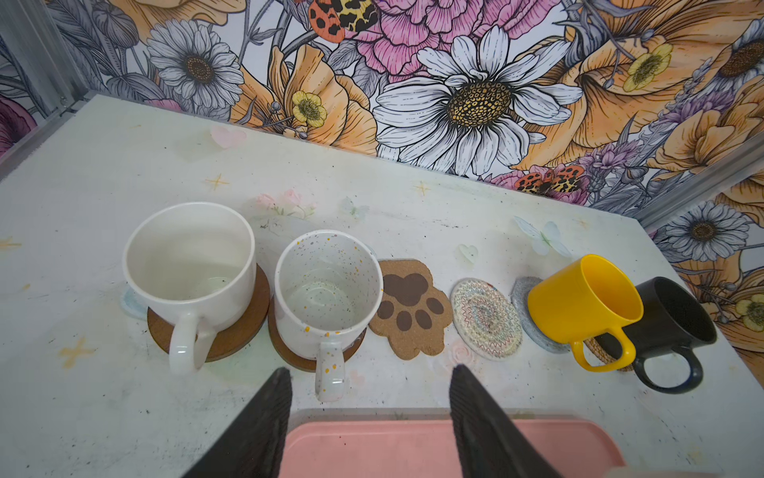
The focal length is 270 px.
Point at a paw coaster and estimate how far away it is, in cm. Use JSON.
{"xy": [409, 308], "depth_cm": 33.8}
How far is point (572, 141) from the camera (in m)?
0.517
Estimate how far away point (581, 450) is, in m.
0.302
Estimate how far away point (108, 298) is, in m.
0.260
